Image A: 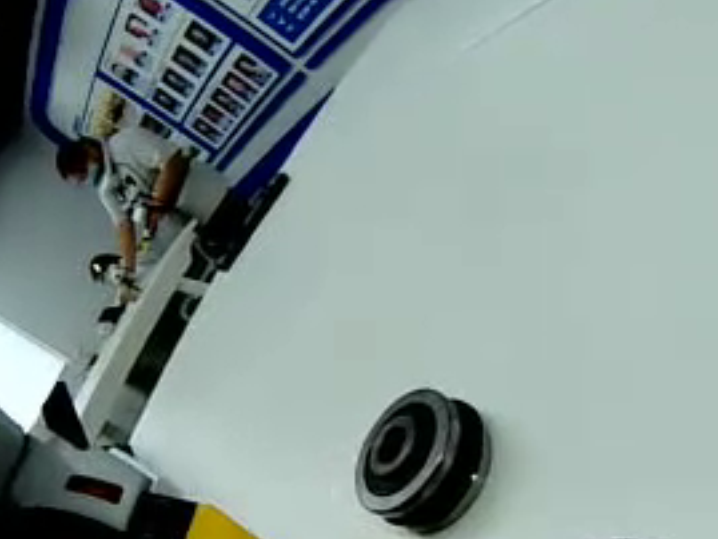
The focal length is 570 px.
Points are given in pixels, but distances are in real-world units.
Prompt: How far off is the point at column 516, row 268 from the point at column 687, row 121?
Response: 8.5 cm

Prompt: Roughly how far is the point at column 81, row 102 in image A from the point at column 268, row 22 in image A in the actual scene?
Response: 185.1 cm

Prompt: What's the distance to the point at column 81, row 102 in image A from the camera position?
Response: 368.6 cm

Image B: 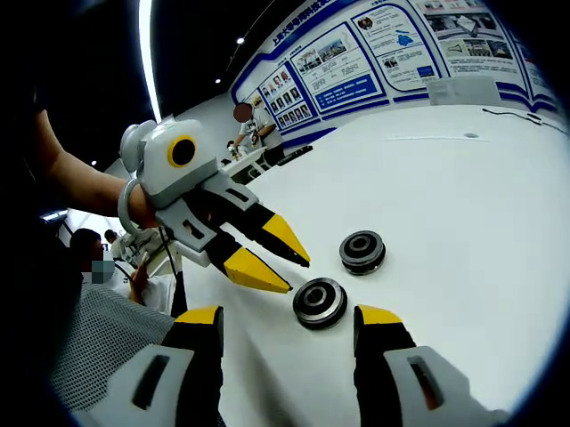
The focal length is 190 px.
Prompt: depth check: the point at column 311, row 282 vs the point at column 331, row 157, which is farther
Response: the point at column 331, row 157

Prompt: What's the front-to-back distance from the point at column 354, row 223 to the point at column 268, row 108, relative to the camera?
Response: 302.2 cm

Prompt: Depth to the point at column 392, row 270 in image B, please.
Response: 14.0 cm

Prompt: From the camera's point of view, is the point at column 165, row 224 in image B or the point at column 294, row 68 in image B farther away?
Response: the point at column 294, row 68 in image B

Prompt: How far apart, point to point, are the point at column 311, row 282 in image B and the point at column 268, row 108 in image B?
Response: 385.4 cm

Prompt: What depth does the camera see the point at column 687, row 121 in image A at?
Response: 17.4 cm

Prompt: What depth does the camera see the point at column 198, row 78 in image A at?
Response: 316.4 cm

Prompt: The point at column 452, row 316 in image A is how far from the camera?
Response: 21.9 cm

